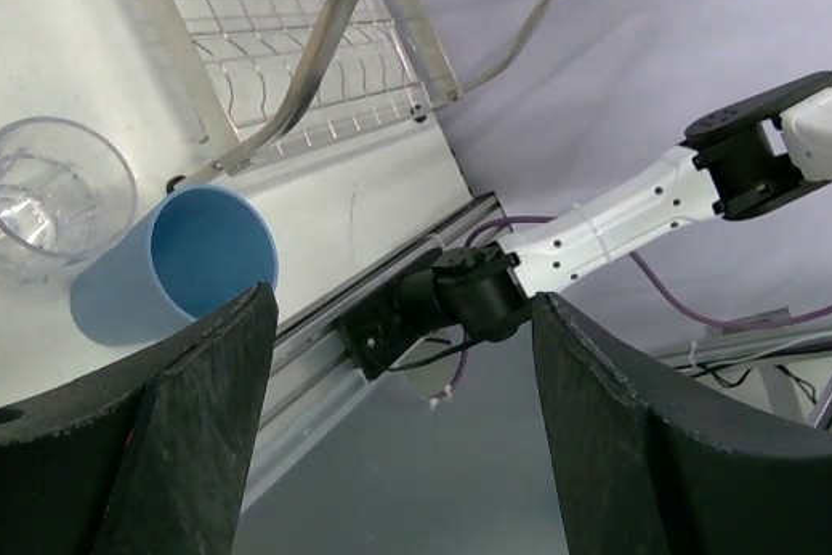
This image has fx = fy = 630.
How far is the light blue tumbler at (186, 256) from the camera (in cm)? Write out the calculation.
True size ≈ 14.0 cm
Opposite edges: (71, 310), (263, 221)
Apparent size = √((263 − 71)² + (310 − 221)²) = 212 px
Depth = focal length × true size / apparent size = 630 × 14.0 / 212 = 41.6 cm
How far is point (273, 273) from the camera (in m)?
0.39
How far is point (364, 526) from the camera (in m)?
0.54
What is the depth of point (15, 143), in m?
0.37
